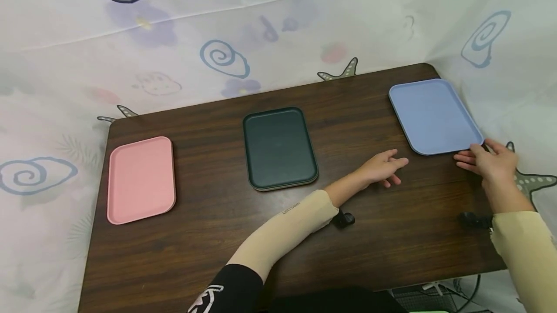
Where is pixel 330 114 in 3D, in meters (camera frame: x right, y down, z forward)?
(0.129, -0.133, 0.594)

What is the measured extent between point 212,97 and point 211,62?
147 mm

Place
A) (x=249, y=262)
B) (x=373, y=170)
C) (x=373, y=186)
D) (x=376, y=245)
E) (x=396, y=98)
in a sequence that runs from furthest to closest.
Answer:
1. (x=396, y=98)
2. (x=373, y=186)
3. (x=376, y=245)
4. (x=373, y=170)
5. (x=249, y=262)

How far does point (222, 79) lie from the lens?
1.869ft

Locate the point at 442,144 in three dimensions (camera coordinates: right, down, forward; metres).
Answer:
(0.389, -0.035, 0.517)

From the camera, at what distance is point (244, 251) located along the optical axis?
13.31 inches

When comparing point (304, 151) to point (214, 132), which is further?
point (214, 132)

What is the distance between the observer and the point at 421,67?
0.645m

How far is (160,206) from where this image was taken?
506mm

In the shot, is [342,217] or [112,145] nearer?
[342,217]

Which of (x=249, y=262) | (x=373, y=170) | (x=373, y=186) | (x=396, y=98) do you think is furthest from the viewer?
(x=396, y=98)

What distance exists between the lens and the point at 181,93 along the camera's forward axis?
60.0 centimetres

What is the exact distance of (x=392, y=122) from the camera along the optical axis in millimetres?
573

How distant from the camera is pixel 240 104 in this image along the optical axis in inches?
25.72

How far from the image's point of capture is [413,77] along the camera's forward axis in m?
0.633

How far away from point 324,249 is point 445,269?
25.1cm

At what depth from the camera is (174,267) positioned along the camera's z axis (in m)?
0.466

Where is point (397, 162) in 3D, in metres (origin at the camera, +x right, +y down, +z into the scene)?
(0.230, 0.012, 0.429)

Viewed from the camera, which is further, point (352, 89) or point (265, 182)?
point (352, 89)

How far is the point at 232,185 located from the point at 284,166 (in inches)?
5.82

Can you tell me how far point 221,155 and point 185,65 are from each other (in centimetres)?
26.1

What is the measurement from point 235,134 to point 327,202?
1.146 ft

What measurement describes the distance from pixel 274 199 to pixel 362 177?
0.217m
